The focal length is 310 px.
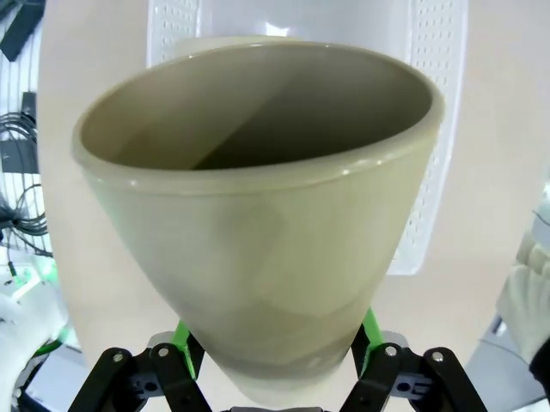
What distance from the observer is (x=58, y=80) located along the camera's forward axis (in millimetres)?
251

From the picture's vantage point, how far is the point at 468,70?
24.1 centimetres

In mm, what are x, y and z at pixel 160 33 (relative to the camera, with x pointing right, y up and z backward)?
(-78, 124, -175)

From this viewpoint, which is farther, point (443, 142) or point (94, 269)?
point (94, 269)

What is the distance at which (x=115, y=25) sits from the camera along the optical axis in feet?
0.764

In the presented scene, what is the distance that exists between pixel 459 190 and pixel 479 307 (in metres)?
0.180

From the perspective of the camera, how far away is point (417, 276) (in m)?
0.326

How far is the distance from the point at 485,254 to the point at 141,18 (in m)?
0.451

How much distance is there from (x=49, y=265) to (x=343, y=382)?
568mm

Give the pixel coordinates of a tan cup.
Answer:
(258, 215)

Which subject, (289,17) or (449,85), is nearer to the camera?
(449,85)

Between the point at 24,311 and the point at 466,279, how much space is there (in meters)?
0.716

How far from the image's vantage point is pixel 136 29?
0.774ft

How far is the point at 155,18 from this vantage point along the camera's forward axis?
0.165 m

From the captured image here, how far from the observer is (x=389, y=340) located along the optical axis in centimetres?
10.2

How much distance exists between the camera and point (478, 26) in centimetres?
22.2

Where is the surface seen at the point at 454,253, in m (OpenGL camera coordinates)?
(0.203, -0.043, -0.315)

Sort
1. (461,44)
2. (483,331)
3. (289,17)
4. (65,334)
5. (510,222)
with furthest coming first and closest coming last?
1. (65,334)
2. (483,331)
3. (510,222)
4. (289,17)
5. (461,44)
